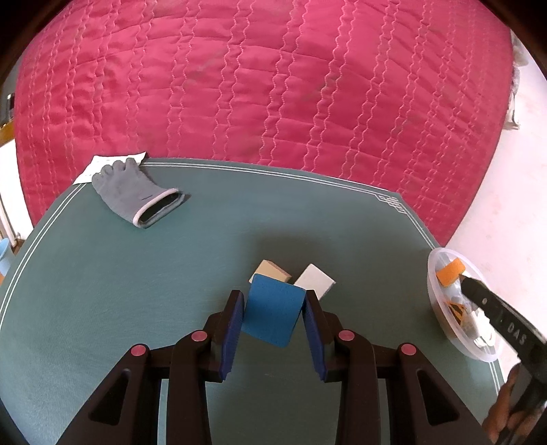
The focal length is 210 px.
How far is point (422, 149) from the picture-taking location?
0.435 metres

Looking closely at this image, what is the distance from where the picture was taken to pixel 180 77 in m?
0.281

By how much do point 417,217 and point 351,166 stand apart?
210 mm

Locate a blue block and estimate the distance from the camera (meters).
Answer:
[273, 316], 0.109 meters

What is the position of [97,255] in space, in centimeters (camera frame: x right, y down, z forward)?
(-20.7, 1.8, 18.0)

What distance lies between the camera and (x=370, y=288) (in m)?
0.238

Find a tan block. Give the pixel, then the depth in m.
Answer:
(268, 269), 0.207 m

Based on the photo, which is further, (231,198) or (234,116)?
(234,116)

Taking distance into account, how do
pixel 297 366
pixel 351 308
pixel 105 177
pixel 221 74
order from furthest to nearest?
1. pixel 221 74
2. pixel 105 177
3. pixel 351 308
4. pixel 297 366

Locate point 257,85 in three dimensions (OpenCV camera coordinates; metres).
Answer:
(-0.033, -0.296, 0.322)

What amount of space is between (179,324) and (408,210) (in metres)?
0.523

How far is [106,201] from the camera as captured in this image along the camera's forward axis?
0.232 meters

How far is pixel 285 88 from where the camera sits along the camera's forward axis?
0.332m

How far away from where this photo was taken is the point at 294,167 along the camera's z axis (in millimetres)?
449

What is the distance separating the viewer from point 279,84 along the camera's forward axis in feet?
1.070

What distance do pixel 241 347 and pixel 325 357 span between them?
0.366 ft

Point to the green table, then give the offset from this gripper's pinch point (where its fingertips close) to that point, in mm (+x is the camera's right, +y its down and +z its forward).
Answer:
(103,290), offset (-173, 16, 25)

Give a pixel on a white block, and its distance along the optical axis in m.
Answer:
(316, 279), 0.201 m

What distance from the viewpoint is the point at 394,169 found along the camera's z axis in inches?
18.71

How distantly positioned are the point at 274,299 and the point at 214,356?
0.047m

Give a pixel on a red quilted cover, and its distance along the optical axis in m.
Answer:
(273, 85), 0.327 m

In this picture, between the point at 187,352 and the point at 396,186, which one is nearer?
the point at 187,352

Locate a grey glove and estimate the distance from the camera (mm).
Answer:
(136, 193), 249 mm
